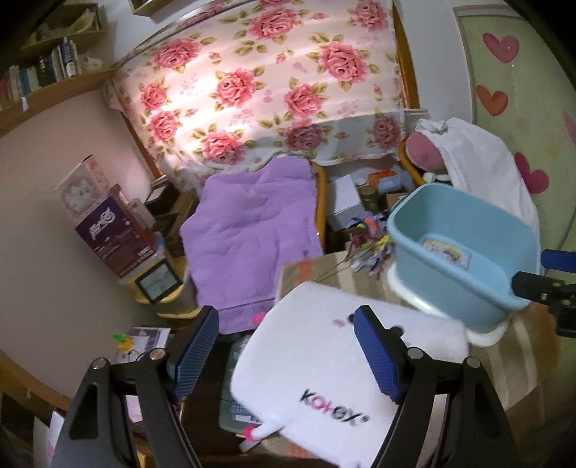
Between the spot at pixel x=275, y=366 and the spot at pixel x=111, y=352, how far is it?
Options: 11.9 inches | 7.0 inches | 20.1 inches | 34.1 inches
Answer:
34.1 inches
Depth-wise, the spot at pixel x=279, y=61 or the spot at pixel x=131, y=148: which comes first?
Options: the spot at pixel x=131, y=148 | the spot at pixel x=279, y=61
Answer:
the spot at pixel x=279, y=61
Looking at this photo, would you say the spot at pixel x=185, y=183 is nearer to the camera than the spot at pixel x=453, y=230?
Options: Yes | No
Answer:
No
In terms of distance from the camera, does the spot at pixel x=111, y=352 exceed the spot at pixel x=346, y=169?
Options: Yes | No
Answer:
No
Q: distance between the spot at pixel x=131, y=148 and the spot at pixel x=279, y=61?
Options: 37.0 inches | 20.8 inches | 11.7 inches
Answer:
37.0 inches
